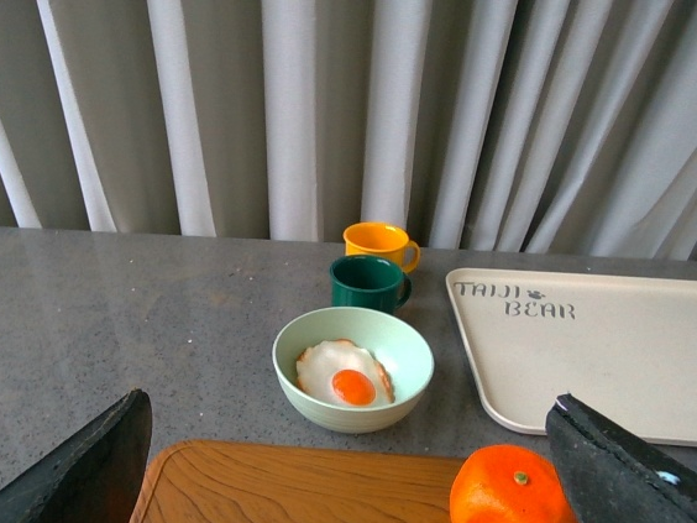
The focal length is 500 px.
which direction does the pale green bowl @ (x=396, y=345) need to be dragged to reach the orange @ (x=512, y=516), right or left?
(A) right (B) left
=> (A) right
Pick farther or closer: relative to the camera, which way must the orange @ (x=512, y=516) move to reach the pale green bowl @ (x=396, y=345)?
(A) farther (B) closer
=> (A) farther
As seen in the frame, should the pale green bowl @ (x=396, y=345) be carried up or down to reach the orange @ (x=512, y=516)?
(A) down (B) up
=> (A) down
